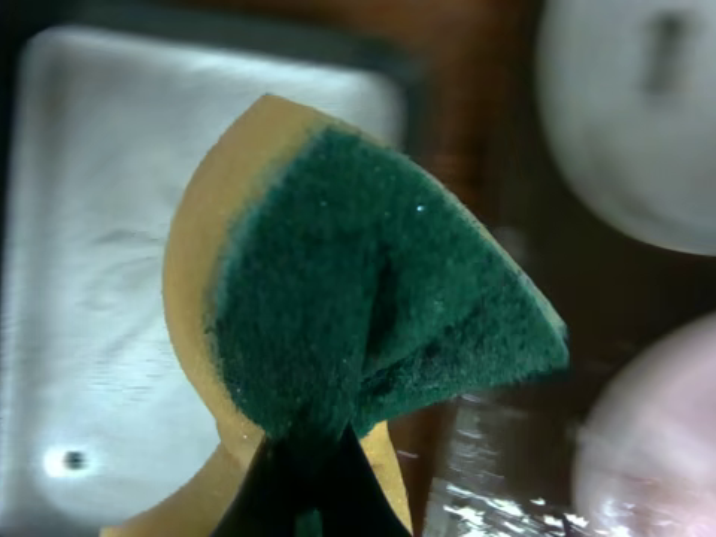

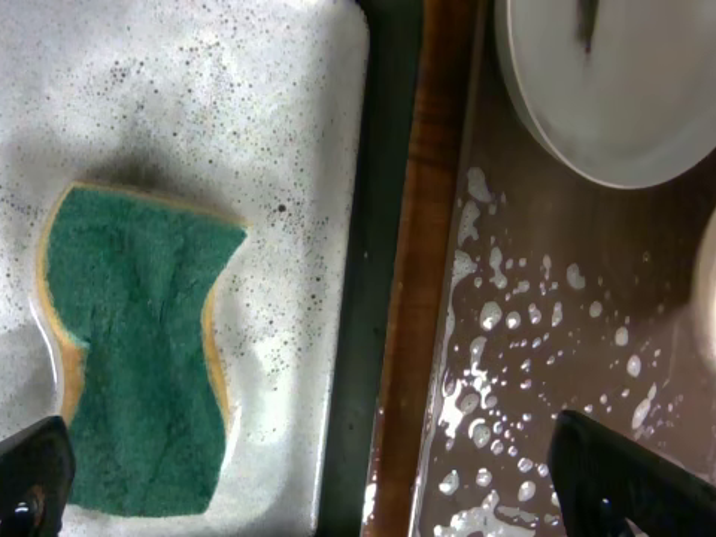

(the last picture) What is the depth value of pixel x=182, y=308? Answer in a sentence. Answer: From where the picture was taken, pixel x=182, y=308 is about 17.1 cm away.
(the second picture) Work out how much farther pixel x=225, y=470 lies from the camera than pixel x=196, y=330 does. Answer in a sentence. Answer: Depth-wise, pixel x=225, y=470 exceeds pixel x=196, y=330 by 3.6 cm.
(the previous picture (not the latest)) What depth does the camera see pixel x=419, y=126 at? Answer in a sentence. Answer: The distance between the lens and pixel x=419, y=126 is 24.8 cm.
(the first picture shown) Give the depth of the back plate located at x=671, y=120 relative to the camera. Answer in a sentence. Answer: The estimated depth of the back plate located at x=671, y=120 from the camera is 26.9 cm.
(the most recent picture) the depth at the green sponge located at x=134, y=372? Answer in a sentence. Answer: The range from the camera to the green sponge located at x=134, y=372 is 16.4 cm.
